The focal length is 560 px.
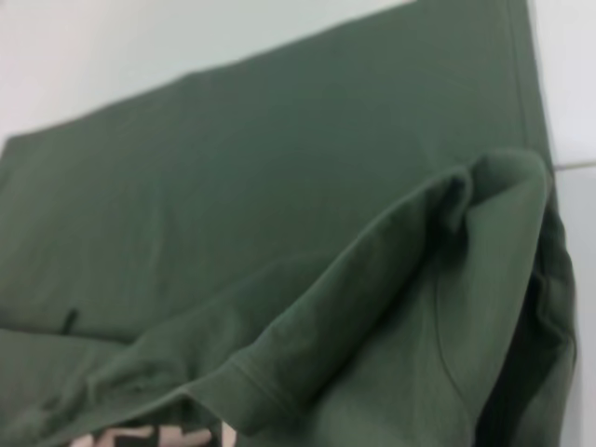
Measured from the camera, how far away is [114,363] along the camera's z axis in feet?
1.195

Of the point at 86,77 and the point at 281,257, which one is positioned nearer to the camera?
the point at 281,257

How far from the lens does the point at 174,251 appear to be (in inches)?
16.16

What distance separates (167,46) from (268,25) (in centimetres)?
13.1

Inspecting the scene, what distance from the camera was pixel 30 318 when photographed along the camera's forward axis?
440 mm

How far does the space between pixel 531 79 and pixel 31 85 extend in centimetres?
59.7

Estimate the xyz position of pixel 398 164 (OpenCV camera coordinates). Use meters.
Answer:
(0.061, -0.040, 0.365)

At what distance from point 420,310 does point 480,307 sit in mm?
32

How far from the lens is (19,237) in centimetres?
51.4

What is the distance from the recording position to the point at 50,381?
1.276 ft

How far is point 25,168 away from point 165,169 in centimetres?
20.2

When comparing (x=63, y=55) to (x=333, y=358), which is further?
(x=63, y=55)

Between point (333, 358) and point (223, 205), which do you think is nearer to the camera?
point (333, 358)

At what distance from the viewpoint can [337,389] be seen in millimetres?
291

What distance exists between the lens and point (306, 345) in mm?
292

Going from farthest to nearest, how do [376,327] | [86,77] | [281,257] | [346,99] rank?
[86,77], [346,99], [281,257], [376,327]

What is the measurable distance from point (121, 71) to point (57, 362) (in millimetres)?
347

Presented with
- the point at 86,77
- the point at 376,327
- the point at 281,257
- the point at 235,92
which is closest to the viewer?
the point at 376,327

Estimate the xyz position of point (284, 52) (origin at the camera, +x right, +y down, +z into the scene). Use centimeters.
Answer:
(-1.7, -15.3, 50.1)

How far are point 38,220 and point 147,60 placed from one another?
207 mm

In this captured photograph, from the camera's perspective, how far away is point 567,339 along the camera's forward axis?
0.256m

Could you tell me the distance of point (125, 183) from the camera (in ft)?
1.608

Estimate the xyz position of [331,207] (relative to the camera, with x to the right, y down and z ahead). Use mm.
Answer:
(18, -12, 369)
